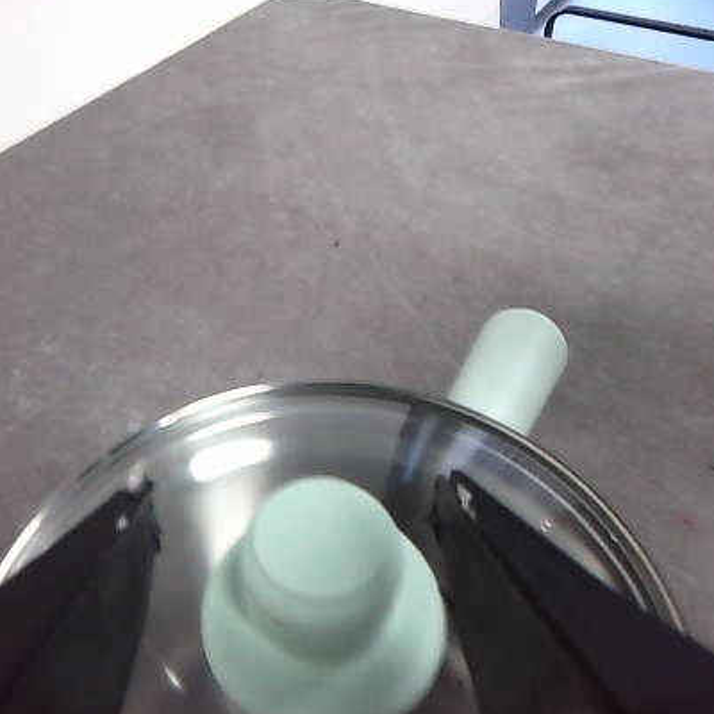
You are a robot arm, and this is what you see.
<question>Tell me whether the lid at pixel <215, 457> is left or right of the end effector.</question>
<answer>To reach the lid at pixel <215, 457>, the hand has to go left.</answer>
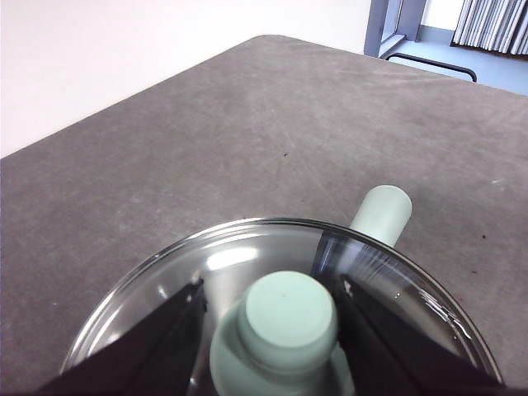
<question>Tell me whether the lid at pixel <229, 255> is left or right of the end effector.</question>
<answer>To reach the lid at pixel <229, 255>, the hand has to go left.</answer>
